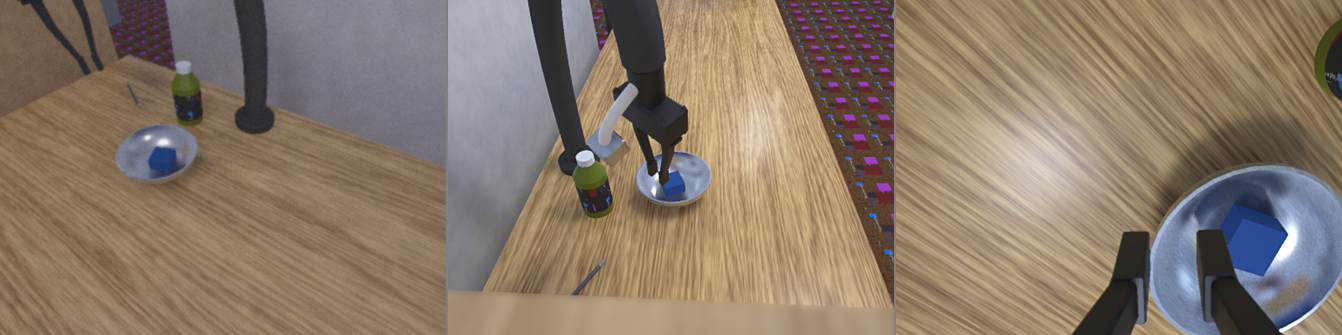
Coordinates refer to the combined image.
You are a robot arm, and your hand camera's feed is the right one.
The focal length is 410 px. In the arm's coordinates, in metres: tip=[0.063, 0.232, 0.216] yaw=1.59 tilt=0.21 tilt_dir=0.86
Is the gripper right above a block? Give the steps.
Block: pixel (1252, 239)
Spot straight below the gripper: (1135, 114)
Offset right in the image ≈ 0.079 m
Offset up in the image ≈ -0.093 m
Image right, in the arm's axes = (cos(yaw), sin(yaw)) = (cos(1.59), sin(1.59)) = (-0.019, 1.000)
Image up, in the arm's axes = (-sin(yaw), cos(yaw)) = (-1.000, -0.019)
Move = offset right × image right + offset up × image up = 0.079 × (-0.019, 1.000) + (-0.093) × (-1.000, -0.019) = (0.091, 0.081) m
Goal = tip + move = (0.063, 0.232) + (0.091, 0.081) = (0.154, 0.313) m
Length of the move = √(0.091² + 0.081²) = 0.122 m
Lined up (within 0.02 m)? 0.122 ≥ 0.02, so no
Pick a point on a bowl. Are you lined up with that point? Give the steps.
Bowl: pixel (1291, 270)
Spot straight below the gripper: (1135, 114)
Offset right in the image ≈ 0.119 m
Offset up in the image ≈ -0.135 m
Image right, in the arm's axes = (cos(yaw), sin(yaw)) = (cos(1.59), sin(1.59)) = (-0.019, 1.000)
Image up, in the arm's axes = (-sin(yaw), cos(yaw)) = (-1.000, -0.019)
Move = offset right × image right + offset up × image up = 0.119 × (-0.019, 1.000) + (-0.135) × (-1.000, -0.019) = (0.133, 0.122) m
Goal = tip + move = (0.063, 0.232) + (0.133, 0.122) = (0.196, 0.354) m
Length of the move = √(0.133² + 0.122²) = 0.180 m
Lined up (within 0.02 m)? 0.180 ≥ 0.02, so no
